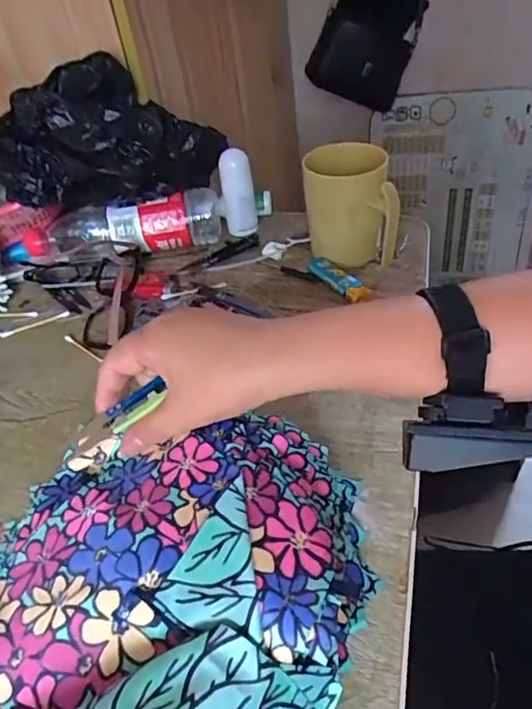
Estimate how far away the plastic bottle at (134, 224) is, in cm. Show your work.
Edge pixels: (24, 242), (221, 214)
Real size: about 22.7 cm
Apparent size = sqrt((221 - 24)^2 + (242 - 214)^2) = 199 px
Focal length: about 530 px
Distance = focal length * real size / apparent size = 530 * 22.7 / 199 = 60.5 cm
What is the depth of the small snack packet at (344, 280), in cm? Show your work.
Edge pixels: (312, 259), (367, 300)
Real size: about 7.0 cm
Apparent size = sqrt((367 - 312)^2 + (300 - 259)^2) = 69 px
Distance = focal length * real size / apparent size = 530 * 7.0 / 69 = 53.8 cm
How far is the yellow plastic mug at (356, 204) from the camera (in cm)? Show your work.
Edge pixels: (348, 141), (348, 268)
Real size: about 13.2 cm
Apparent size = 268 - 141 = 127 px
Distance = focal length * real size / apparent size = 530 * 13.2 / 127 = 55.1 cm
